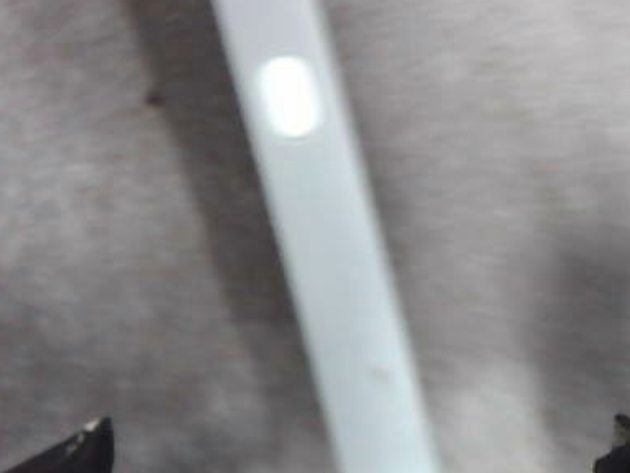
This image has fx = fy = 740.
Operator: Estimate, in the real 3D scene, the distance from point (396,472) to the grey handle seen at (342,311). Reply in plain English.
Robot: I get 0.035 metres.
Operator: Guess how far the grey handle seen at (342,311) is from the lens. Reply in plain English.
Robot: 0.155 metres.
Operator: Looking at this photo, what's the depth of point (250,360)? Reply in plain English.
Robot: Close to 0.153 metres.
